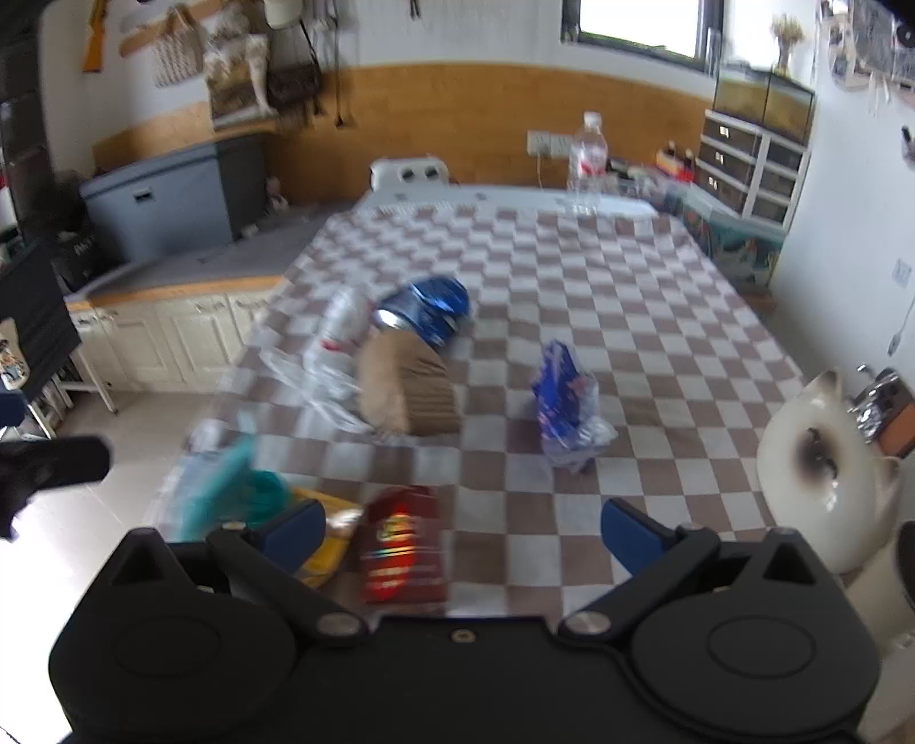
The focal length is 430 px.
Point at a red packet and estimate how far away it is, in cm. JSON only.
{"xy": [404, 544], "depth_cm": 25.1}
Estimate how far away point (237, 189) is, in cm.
115.6
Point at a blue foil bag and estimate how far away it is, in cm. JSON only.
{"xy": [426, 309], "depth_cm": 41.9}
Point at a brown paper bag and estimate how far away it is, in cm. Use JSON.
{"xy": [409, 384], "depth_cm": 32.3}
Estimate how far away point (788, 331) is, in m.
1.010
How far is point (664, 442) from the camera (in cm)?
35.4
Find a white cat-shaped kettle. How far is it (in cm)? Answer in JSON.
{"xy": [824, 470], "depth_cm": 23.7}
